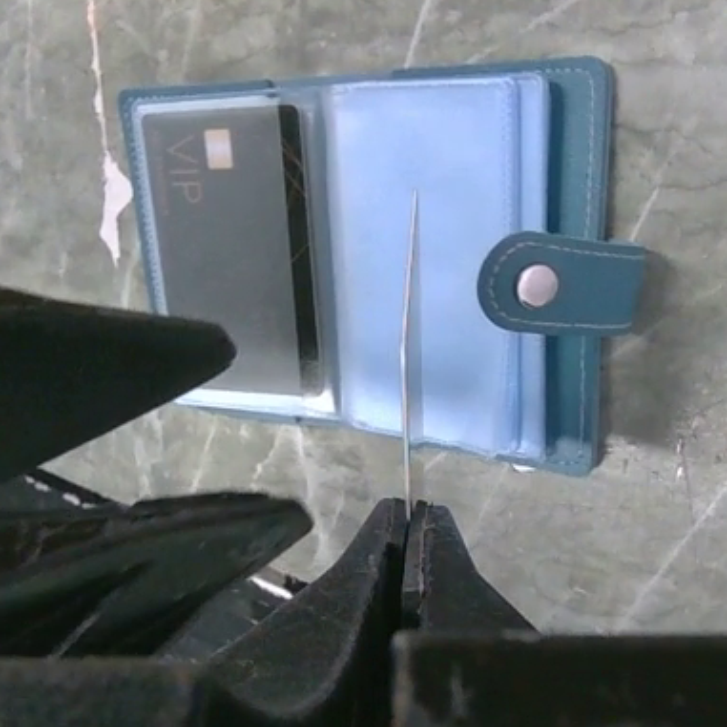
Were the dark VIP credit card located at (228, 187) exchanged with an item placed at the very middle of the picture, in which direction, left or right, would the dark VIP credit card located at (228, 187) be carried? -> right
To set a sponge in the same half of the image as the part of the teal card holder located at (554, 292), should the robot put it in the left or right half? -> right
